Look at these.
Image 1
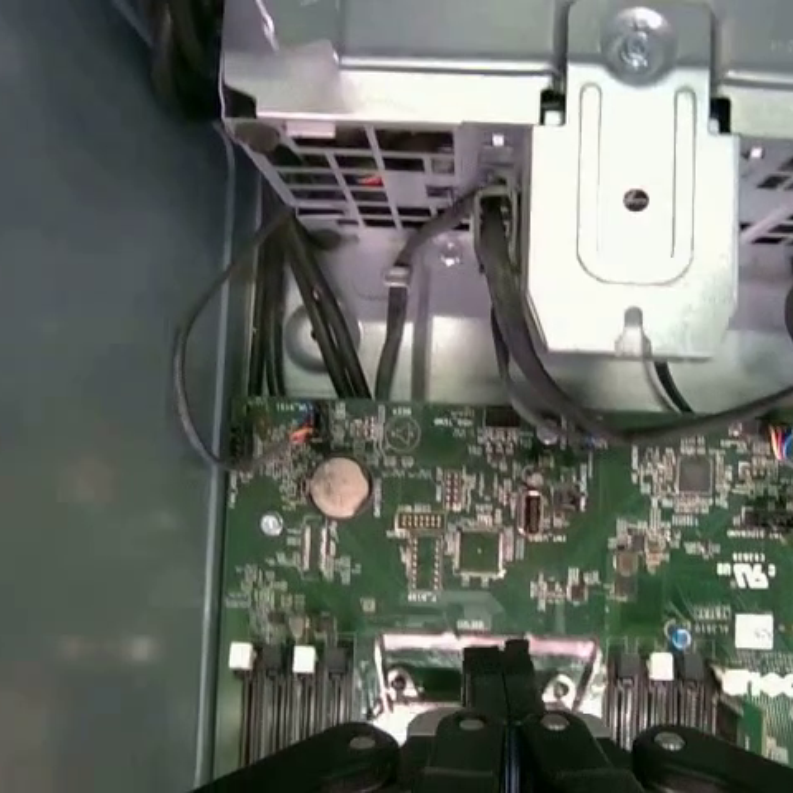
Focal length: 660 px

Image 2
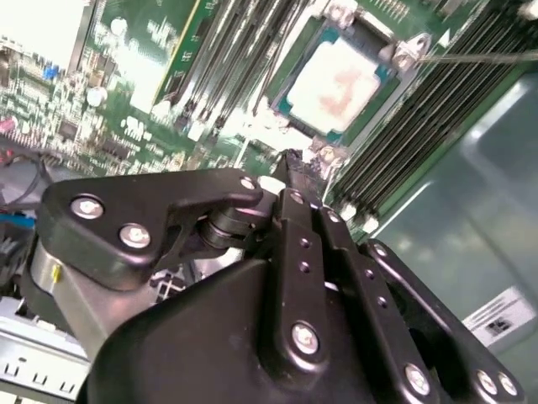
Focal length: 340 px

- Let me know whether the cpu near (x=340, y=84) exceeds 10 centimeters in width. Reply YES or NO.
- NO
